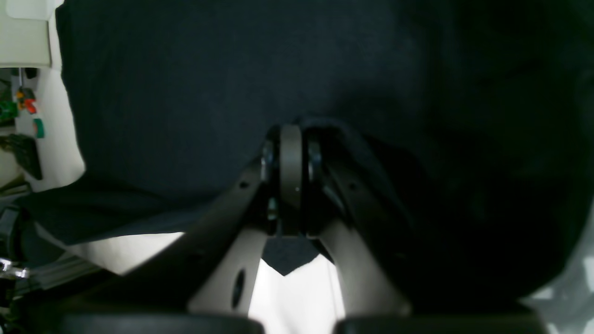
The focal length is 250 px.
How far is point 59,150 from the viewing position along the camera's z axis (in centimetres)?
60.7

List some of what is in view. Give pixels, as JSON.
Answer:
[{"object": "T-shirt", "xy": [185, 69]}]

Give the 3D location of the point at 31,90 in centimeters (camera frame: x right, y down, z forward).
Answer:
(-71.4, -20.6, 67.0)

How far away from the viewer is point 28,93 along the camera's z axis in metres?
0.681

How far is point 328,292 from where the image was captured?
0.203 metres

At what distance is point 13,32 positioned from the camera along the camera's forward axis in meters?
0.503

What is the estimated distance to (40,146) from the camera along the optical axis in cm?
71.2

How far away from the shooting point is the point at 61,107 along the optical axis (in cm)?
54.7

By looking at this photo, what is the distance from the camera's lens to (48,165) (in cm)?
68.9

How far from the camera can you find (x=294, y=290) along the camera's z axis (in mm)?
226

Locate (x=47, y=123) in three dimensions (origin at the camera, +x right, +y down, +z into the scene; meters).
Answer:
(-0.633, -0.111, 0.634)
